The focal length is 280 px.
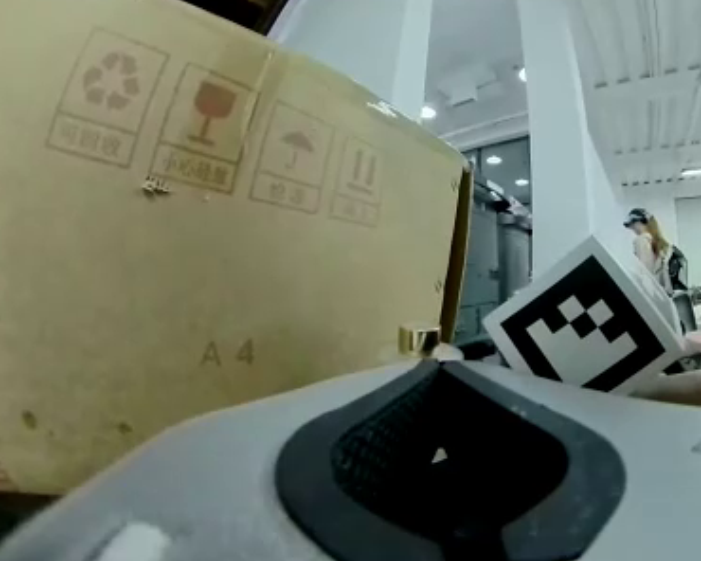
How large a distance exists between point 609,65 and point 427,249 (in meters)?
2.933

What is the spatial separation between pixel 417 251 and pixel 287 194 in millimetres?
152

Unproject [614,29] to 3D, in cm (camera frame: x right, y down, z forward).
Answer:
(185.0, -184.0, 99.1)

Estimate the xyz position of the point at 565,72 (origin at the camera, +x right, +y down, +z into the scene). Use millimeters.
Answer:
(920, -923, 817)

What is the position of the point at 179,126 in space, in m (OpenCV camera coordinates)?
(-0.101, -0.080, 0.143)

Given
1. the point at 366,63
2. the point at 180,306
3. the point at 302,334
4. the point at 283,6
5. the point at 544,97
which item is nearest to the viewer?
the point at 180,306

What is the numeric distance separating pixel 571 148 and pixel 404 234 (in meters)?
1.116

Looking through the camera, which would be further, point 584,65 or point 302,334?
point 584,65

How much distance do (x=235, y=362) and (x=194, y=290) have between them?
0.056m

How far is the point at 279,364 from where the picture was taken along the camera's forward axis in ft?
0.713

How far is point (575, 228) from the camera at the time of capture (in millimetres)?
862

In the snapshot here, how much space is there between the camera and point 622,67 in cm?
129.6

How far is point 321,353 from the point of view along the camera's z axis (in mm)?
239

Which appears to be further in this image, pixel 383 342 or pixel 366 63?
pixel 366 63

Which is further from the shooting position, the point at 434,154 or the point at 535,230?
the point at 535,230

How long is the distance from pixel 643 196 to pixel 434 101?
15.667 ft

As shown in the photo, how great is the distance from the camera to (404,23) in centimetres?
49.1

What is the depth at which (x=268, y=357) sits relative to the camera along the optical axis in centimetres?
21.0

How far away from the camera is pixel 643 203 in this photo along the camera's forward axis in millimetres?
3222

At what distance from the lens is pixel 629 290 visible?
0.275ft

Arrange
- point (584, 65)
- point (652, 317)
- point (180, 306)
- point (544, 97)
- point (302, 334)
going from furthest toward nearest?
point (584, 65) > point (544, 97) > point (302, 334) > point (180, 306) > point (652, 317)

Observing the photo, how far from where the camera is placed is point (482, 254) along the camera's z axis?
91.7 cm

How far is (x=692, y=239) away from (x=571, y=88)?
16.348 feet
